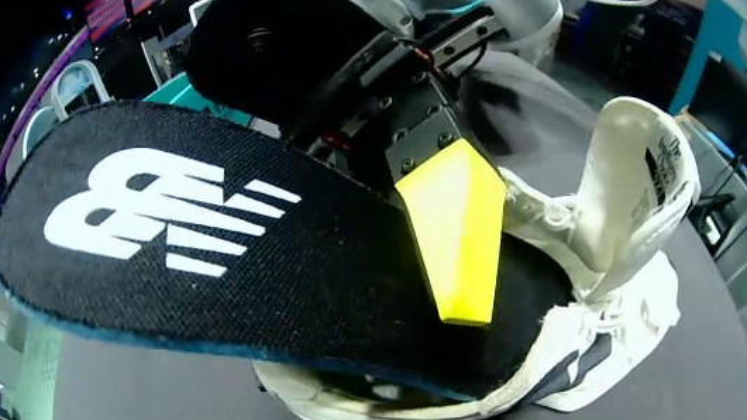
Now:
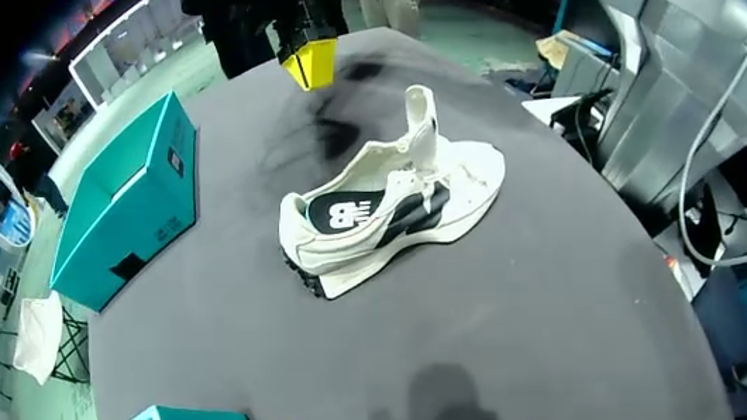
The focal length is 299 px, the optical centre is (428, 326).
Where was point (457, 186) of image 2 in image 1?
[628, 337]
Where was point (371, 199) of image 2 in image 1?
hidden
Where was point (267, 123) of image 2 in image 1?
hidden
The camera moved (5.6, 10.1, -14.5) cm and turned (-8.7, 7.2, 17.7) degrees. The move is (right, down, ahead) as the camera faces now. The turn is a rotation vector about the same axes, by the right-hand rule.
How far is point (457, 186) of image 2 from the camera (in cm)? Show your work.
Same point in image 1: (628, 337)
Lens distortion: too large to triangulate
Estimated depth: about 29.9 cm
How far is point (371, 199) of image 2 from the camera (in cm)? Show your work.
Same point in image 1: hidden, so can't triangulate
Estimated depth: about 29.9 cm
